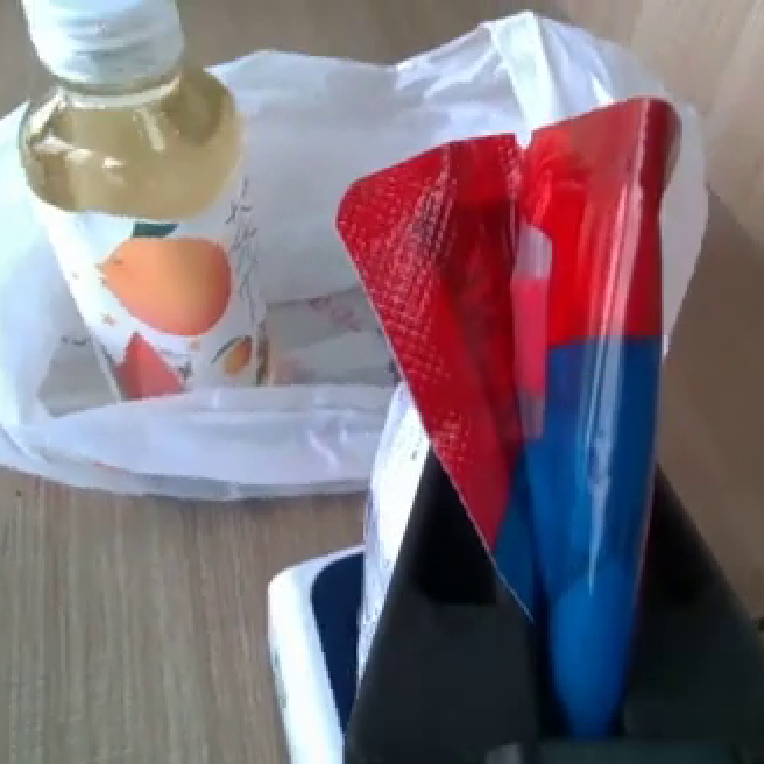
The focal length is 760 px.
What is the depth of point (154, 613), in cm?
27.2
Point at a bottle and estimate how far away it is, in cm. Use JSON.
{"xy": [129, 136], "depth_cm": 21.9}
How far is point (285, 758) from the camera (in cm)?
24.6
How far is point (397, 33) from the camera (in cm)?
57.1
